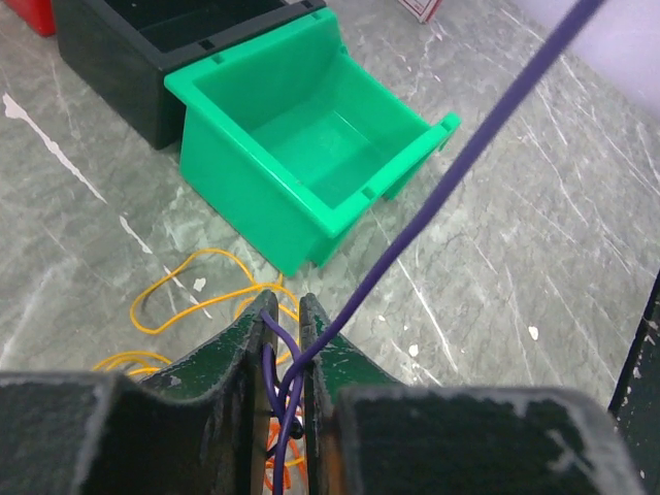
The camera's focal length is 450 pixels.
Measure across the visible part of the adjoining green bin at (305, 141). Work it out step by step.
Physical size: about 11.9 cm
Edges: (220, 52), (374, 200)
Size in pixels = sqrt((374 - 220)^2 + (200 - 52)^2) = 214 px
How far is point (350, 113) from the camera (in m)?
0.36
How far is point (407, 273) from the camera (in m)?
0.32
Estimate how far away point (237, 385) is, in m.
0.08
